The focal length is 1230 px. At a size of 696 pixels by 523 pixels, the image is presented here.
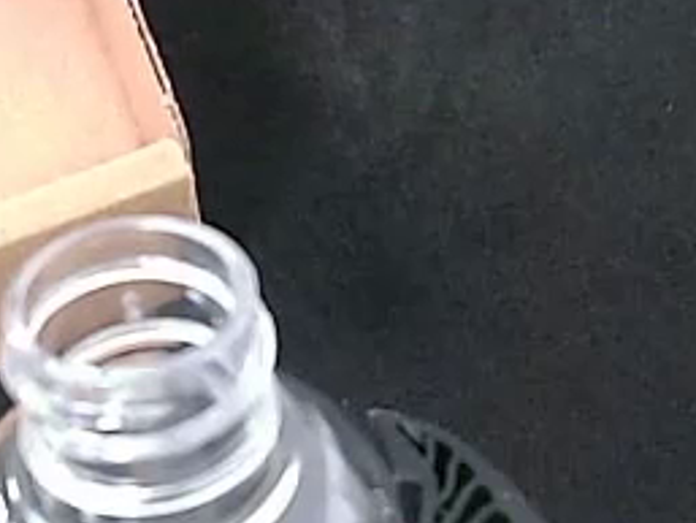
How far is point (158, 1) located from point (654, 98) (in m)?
0.102

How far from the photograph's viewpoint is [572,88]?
25.0 centimetres

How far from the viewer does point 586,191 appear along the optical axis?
0.243 m

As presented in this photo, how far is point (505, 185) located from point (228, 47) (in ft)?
0.206

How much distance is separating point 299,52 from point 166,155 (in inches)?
2.94

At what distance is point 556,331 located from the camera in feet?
0.766

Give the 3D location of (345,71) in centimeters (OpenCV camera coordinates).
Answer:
(-0.1, -3.8, 25.1)

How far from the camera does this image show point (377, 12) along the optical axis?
0.256 metres

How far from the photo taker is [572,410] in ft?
0.750

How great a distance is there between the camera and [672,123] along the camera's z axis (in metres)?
0.248

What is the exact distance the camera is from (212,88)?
24.9 cm

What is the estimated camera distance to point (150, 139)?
224 mm

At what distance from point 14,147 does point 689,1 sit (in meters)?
0.138

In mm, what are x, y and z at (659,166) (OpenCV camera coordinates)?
(60, -18, 245)

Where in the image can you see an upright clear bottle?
(147, 451)
